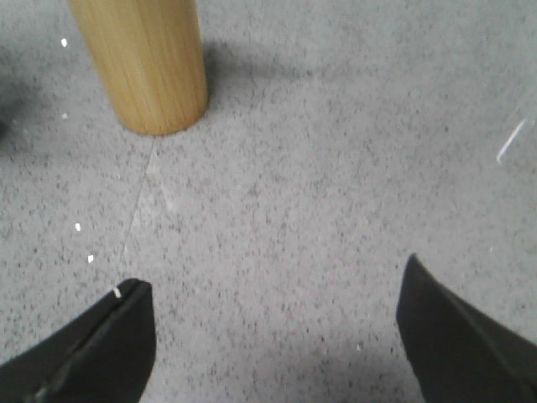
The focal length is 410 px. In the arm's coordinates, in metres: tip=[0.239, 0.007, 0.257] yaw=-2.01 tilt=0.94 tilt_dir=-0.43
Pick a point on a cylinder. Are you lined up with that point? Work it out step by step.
Cylinder: pixel (144, 42)
Where the gripper would land if it went straight down: (280, 387)
Offset right in the picture ≈ -0.080 m
Offset up in the picture ≈ 0.186 m
Picture right, in the arm's axes = (cos(yaw), sin(yaw)) = (cos(-2.01), sin(-2.01)) = (-0.425, -0.905)
Picture up, in the arm's axes = (-sin(yaw), cos(yaw)) = (0.905, -0.425)
Move = offset right * picture right + offset up * picture up = -0.080 * (-0.425, -0.905) + 0.186 * (0.905, -0.425) = (0.202, -0.007) m
New position = tip + move = (0.239, 0.007) + (0.202, -0.007) = (0.441, 0.000) m
Distance to move = sqrt(0.202^2 + (-0.007)^2) = 0.202 m
Lined up (within 0.02 m)? 0.202 >= 0.02, so no
